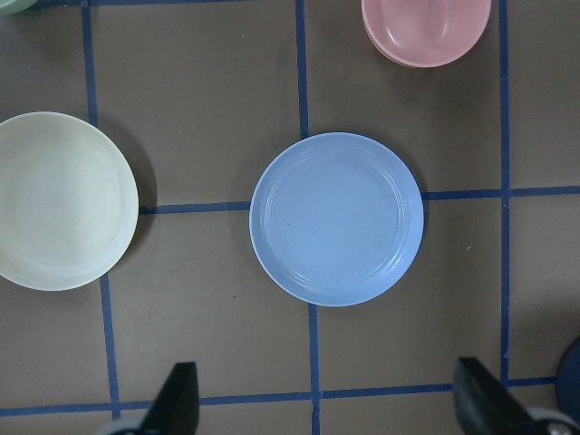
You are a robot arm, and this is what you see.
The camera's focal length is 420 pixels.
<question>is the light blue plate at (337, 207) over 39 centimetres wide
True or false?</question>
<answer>False.</answer>
